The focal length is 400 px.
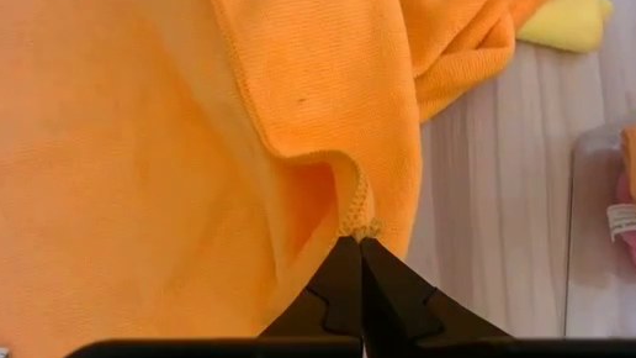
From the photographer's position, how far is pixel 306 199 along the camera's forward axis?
0.194 meters

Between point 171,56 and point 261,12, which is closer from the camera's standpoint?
point 261,12

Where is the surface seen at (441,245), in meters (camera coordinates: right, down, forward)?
(0.081, 0.043, 0.261)

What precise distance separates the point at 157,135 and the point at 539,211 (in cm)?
25.9

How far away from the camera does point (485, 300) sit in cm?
26.2

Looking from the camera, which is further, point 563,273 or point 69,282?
point 563,273

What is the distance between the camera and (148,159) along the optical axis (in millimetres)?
233

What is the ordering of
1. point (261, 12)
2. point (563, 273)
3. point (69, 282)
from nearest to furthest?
point (261, 12), point (69, 282), point (563, 273)

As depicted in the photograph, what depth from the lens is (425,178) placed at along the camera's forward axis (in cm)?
26.6

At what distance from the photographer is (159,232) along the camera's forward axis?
228mm

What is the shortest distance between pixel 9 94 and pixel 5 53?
0.024 meters

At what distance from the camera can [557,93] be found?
0.297 meters

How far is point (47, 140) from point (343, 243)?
204 millimetres

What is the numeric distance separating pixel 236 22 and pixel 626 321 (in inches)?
12.91

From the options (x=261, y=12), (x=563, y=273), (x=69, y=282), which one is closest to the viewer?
(x=261, y=12)

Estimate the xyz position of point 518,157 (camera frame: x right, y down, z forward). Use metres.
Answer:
(0.143, -0.015, 0.282)

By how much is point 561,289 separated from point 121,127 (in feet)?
1.004

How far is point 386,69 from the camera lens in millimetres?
198

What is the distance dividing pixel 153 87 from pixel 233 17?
81mm

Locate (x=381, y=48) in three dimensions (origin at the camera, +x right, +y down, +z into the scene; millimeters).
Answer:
(31, -64, 198)

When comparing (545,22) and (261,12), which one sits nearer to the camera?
(261,12)

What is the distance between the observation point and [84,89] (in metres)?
0.232

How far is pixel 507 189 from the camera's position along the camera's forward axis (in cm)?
27.7
